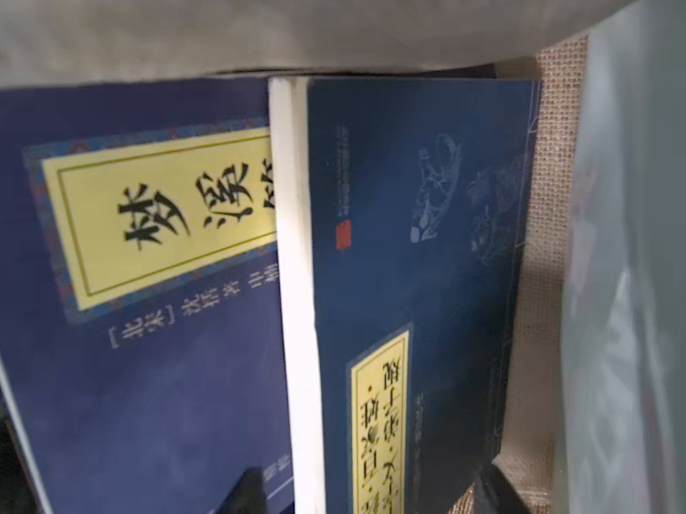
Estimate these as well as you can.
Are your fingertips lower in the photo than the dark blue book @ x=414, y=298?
yes

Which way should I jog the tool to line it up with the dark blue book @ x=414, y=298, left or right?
right

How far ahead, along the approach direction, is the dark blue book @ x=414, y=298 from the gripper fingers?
2.5 in

